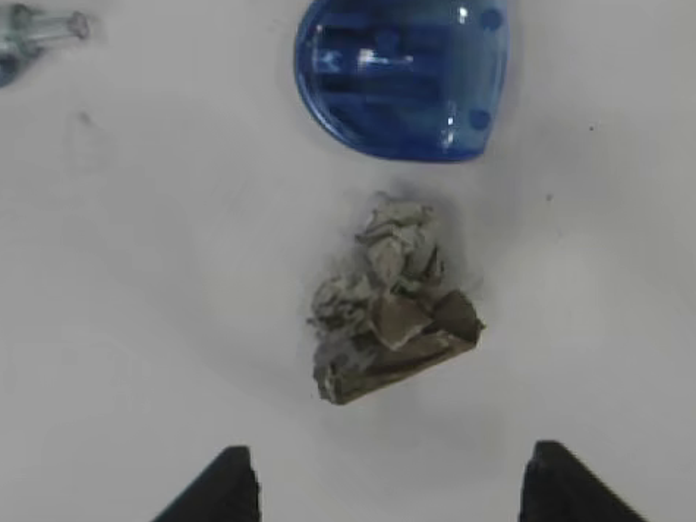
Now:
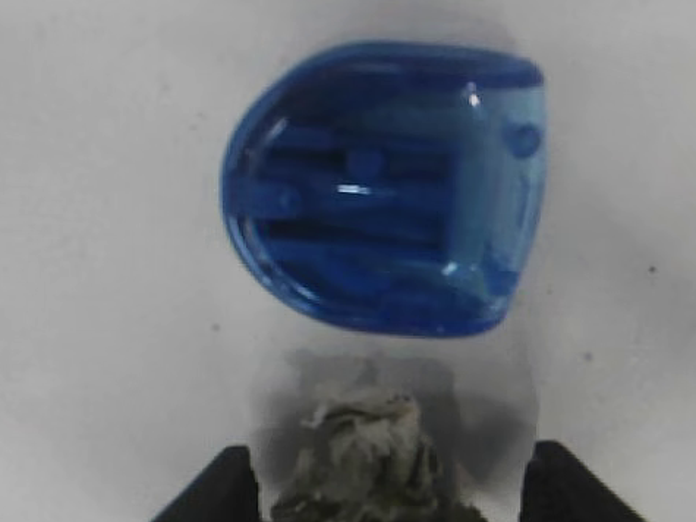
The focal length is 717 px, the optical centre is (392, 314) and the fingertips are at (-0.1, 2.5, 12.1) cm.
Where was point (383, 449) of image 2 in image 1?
[410, 245]
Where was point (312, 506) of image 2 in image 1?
[347, 302]
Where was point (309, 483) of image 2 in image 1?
[348, 284]
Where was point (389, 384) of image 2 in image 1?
[414, 200]
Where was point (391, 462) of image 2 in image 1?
[414, 256]
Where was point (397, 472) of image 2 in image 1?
[417, 264]
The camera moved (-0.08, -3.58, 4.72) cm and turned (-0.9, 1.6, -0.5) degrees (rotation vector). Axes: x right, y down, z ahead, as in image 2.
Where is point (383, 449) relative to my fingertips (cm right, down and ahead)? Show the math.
Match in image 1: (410, 245)
Lens distortion: small
With the camera's turn undone = (410, 245) rotated by (0.9, -1.6, 0.5) degrees = (391, 234)
Parallax in y = 234 − 449 = -215 px
Pixels from centre = 234 − 314 = -80 px
Depth = (focal length × move down − pixels from centre × move ahead) / parallax = (717 × (-3.58) − (-80) × 4.72) / (-215) = (-2566.86 − (-377.6)) / (-215) = -2189.26 / (-215) = 10.2 cm
Right of the camera = (x − centre x) × depth / focal length = (383 − 392) × 10.2 / 717 = -0.1 cm
Down from the camera = (y − centre y) × depth / focal length = (449 − 314) × 10.2 / 717 = 1.9 cm
From the fingertips = (right, down, depth) − fingertips = (-0.1, 1.9, 10.2) − (-0.1, 2.5, 12.1) = (0.0, -0.6, -1.9) cm
Between the fingers? maybe
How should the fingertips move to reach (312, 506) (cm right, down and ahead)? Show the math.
Match in image 1: (347, 302)
Lens distortion: small
With the camera's turn undone = (347, 302) rotated by (0.9, -1.6, 0.5) degrees = (327, 290)
Parallax in y = 290 − 506 = -216 px
Pixels from centre = 290 − 314 = -24 px
Depth = (focal length × move down − pixels from centre × move ahead) / parallax = (717 × (-3.58) − (-24) × 4.72) / (-216) = (-2566.86 − (-113.28)) / (-216) = -2453.58 / (-216) = 11.4 cm
Right of the camera = (x − centre x) × depth / focal length = (312 − 392) × 11.4 / 717 = -1.3 cm
Down from the camera = (y − centre y) × depth / focal length = (506 − 314) × 11.4 / 717 = 3.1 cm
From the fingertips = (right, down, depth) − fingertips = (-1.3, 3.1, 11.4) − (-0.1, 2.5, 12.1) = (-1.2, 0.6, -0.7) cm
Between the fingers? yes
